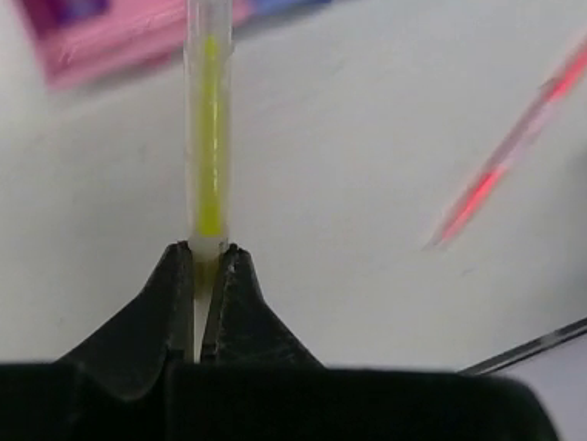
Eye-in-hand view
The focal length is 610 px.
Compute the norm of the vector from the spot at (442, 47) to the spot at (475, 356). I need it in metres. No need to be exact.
0.19 m
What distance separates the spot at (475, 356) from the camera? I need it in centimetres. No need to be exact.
39 cm
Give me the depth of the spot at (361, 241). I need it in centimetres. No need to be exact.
34 cm
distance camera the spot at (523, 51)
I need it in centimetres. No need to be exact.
32 cm
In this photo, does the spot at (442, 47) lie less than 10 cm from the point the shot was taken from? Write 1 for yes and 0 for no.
0
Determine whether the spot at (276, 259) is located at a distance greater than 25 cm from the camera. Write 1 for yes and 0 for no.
1
